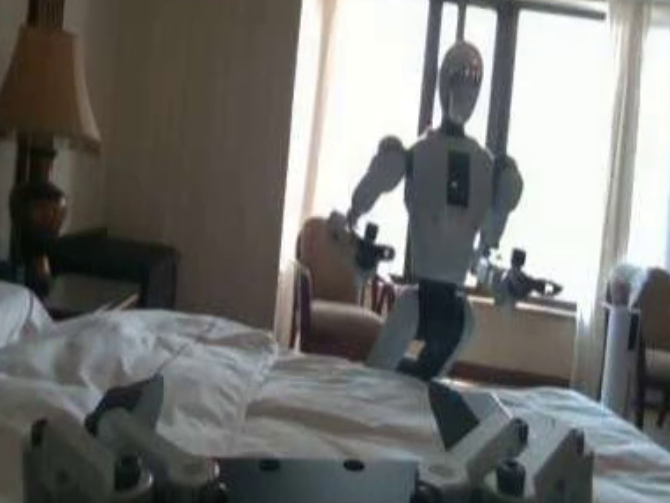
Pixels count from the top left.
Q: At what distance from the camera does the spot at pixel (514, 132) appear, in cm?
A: In this image, the depth of the spot at pixel (514, 132) is roughly 485.1 cm.
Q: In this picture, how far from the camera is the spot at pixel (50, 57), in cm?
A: The spot at pixel (50, 57) appears at a camera distance of 195.6 cm.
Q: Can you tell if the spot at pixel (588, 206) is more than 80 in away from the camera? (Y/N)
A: Y
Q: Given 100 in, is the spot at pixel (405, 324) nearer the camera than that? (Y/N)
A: Y
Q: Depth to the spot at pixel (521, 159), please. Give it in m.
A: Seen from the camera, the spot at pixel (521, 159) lies at a depth of 4.813 m.
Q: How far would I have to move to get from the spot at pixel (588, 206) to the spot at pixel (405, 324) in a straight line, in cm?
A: Measured point to point, the spot at pixel (588, 206) and the spot at pixel (405, 324) are 338.0 cm apart.
